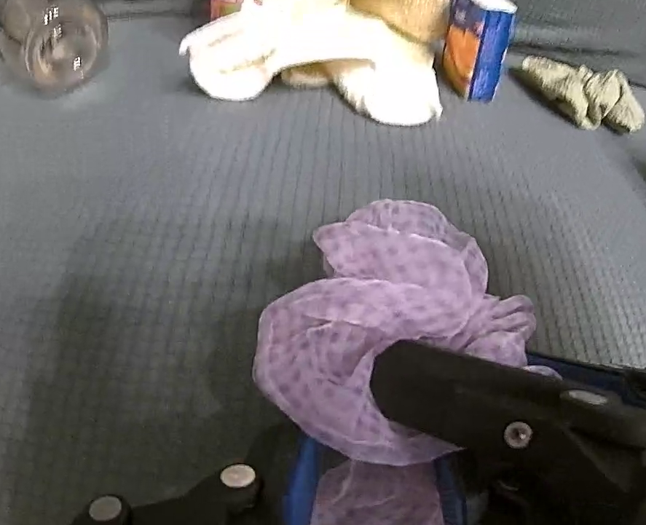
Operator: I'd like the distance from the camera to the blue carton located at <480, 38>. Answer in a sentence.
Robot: Along the camera's viewing axis, the blue carton located at <480, 38> is 9.2 in out.
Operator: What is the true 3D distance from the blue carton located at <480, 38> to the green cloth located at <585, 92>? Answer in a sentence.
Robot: A string stretched from the blue carton located at <480, 38> to the green cloth located at <585, 92> would measure 4.2 in.
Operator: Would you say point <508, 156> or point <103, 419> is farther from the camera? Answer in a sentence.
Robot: Of point <508, 156> and point <103, 419>, the more distant from the viewpoint is point <508, 156>.
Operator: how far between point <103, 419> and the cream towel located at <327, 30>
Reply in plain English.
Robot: Straight-line distance, point <103, 419> to the cream towel located at <327, 30>: 8.5 in.
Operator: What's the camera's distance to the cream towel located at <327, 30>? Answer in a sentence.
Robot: The scene depth at the cream towel located at <327, 30> is 8.9 in.
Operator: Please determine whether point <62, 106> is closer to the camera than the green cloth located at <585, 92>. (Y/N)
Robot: Y
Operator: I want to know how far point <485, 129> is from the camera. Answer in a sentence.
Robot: The scene depth at point <485, 129> is 9.9 in.
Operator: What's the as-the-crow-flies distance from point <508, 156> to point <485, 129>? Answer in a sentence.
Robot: The direct distance between point <508, 156> and point <485, 129> works out to 1.0 in.
